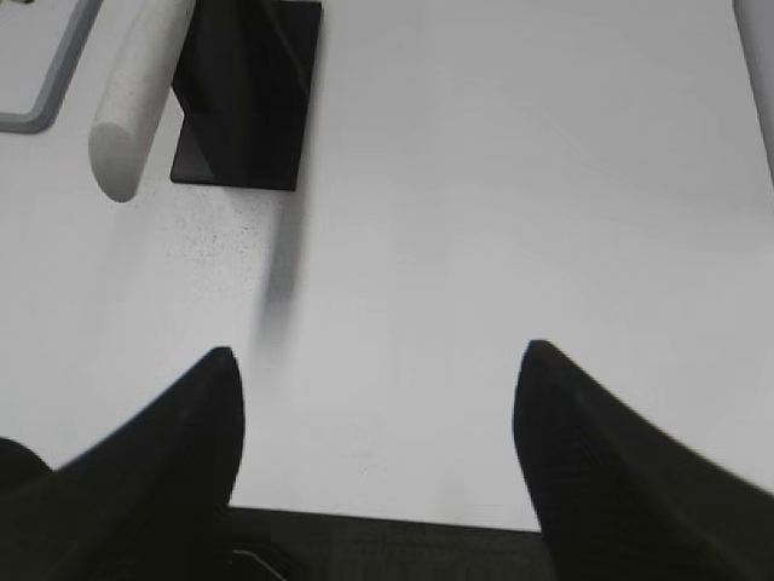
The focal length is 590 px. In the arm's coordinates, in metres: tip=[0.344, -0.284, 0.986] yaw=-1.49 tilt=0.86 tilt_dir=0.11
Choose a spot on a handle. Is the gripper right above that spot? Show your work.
Handle: pixel (127, 118)
Where the gripper would land: (391, 485)
Offset right in the picture ≈ -0.091 m
Offset up in the picture ≈ 0.113 m
Picture right, in the arm's axes = (cos(yaw), sin(yaw)) = (cos(-1.49), sin(-1.49)) = (0.081, -0.997)
Picture up, in the arm's axes = (-sin(yaw), cos(yaw)) = (0.997, 0.081)
Move = offset right × picture right + offset up × picture up = -0.091 × (0.081, -0.997) + 0.113 × (0.997, 0.081) = (0.105, 0.100) m
New position = tip + move = (0.344, -0.284) + (0.105, 0.100) = (0.449, -0.184) m
Length of the move = √(0.105² + 0.100²) = 0.145 m
Lined up (within 0.02 m)? 0.145 ≥ 0.02, so no
